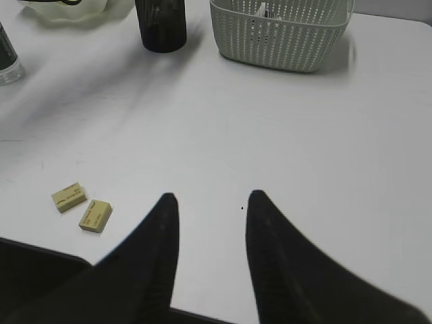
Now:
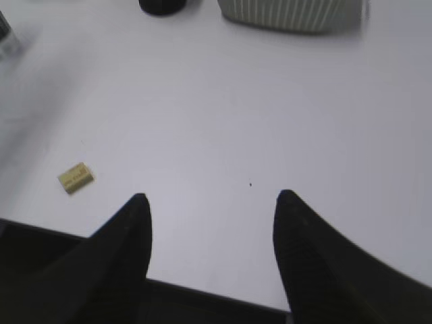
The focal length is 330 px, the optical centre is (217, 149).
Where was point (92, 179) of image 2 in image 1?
[85, 199]
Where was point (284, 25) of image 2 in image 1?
[277, 65]
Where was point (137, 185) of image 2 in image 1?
[130, 207]
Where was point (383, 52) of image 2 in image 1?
[370, 92]
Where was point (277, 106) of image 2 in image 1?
[270, 136]
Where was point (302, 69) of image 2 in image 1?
[294, 104]
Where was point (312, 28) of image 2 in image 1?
[303, 68]
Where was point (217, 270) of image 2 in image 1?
[209, 295]
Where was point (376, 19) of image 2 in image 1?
[363, 62]
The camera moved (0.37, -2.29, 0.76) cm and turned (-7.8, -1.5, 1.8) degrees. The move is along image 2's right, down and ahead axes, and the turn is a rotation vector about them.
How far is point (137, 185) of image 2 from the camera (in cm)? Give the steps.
Same point in image 1: (130, 207)
Lens distortion: small
Without the rotation = (130, 207) rotated by (7.8, 1.5, -1.8) degrees = (142, 164)
Parallax in y = 164 − 185 = -21 px
Pixels from centre = 164 − 149 = 15 px
Depth = (focal length × move down − pixels from centre × move ahead) ÷ parallax = (330 × (-2.29) − 15 × 0.76) ÷ (-21) = (-755.7 − 11.4) ÷ (-21) = -767.1 ÷ (-21) = 36.5 cm
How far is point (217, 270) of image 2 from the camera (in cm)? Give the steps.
Same point in image 1: (209, 295)
Lens distortion: small
Without the rotation = (209, 295) rotated by (7.8, 1.5, -1.8) degrees = (222, 244)
Parallax in y = 244 − 270 = -26 px
Pixels from centre = 244 − 149 = 95 px
Depth = (focal length × move down − pixels from centre × move ahead) ÷ parallax = (330 × (-2.29) − 95 × 0.76) ÷ (-26) = (-755.7 − 72.2) ÷ (-26) = -827.9 ÷ (-26) = 31.8 cm
